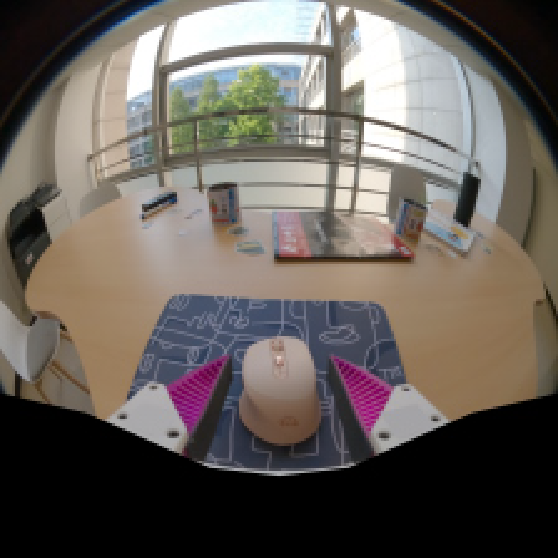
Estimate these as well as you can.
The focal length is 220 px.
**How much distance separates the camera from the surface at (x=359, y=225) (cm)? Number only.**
47.5

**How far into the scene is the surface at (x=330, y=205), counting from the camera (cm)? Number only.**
181.3

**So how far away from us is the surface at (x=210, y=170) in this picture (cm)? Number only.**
165.3

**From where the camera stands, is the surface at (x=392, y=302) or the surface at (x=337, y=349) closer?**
surface at (x=337, y=349)

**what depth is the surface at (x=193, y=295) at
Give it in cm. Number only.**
29.8

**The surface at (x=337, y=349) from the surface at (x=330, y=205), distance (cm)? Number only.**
178.1

